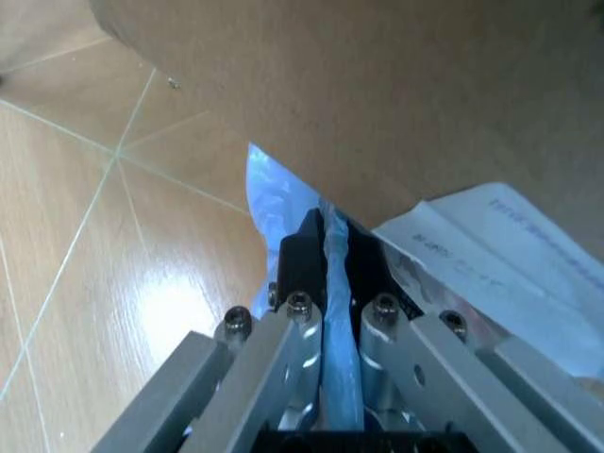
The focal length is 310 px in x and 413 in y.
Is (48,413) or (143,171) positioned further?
(143,171)

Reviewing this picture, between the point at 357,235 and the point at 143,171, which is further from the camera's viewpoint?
the point at 143,171

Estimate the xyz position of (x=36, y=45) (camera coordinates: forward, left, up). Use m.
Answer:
(0.427, 0.372, 0.191)

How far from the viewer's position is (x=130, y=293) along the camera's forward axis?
0.370 m

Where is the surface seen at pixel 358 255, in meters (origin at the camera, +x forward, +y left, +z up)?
(0.113, -0.021, -0.007)

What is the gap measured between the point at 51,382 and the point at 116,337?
2.78 inches

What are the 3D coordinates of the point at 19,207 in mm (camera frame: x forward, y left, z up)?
(373, 346, 20)

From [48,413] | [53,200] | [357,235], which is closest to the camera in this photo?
[357,235]

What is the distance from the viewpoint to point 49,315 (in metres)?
0.351

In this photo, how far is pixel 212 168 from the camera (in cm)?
42.6

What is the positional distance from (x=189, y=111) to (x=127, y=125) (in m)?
0.083

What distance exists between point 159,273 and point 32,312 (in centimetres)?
13.9

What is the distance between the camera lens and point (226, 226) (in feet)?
1.343

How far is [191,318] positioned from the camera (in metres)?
0.374

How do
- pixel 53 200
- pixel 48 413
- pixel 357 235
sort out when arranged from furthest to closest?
pixel 53 200 → pixel 48 413 → pixel 357 235

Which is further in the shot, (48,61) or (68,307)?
(48,61)

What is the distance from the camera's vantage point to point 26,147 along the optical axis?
0.392m

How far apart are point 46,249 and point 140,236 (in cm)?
10.5

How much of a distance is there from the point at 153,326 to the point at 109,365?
2.14 inches

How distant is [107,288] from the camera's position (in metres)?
0.368

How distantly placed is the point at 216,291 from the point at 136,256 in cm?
10.5

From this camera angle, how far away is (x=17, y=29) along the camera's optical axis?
428 mm

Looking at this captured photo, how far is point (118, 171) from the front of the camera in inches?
15.89
